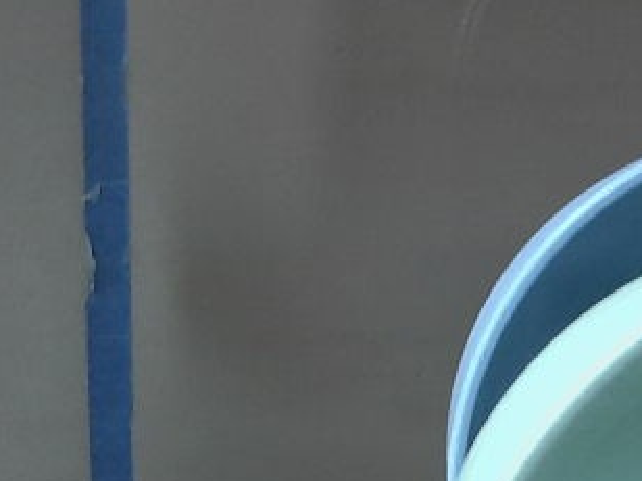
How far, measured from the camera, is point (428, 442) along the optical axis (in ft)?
0.780

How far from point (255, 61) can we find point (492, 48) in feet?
0.180

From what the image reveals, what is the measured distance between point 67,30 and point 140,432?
0.094 meters

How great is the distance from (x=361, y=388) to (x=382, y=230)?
39 mm

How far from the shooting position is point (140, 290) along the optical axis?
0.746 feet

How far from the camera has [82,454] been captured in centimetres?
23.2

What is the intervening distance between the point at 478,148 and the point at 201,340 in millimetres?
80

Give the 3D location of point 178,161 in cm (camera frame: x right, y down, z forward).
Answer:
(-3.3, -1.8, 22.4)

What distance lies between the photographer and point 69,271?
0.740ft

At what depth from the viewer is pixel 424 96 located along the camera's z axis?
0.742 feet

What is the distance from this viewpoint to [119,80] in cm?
22.1

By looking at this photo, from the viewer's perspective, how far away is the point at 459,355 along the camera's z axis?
235 mm

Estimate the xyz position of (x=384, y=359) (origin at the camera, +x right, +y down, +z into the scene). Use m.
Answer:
(0.015, 0.029, 0.234)

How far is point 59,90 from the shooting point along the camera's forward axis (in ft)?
0.721

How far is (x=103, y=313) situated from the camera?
8.95 inches

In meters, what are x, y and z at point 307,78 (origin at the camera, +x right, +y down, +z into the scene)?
(-0.003, -0.037, 0.224)

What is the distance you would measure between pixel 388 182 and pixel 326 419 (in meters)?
0.060

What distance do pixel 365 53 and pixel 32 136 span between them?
78mm
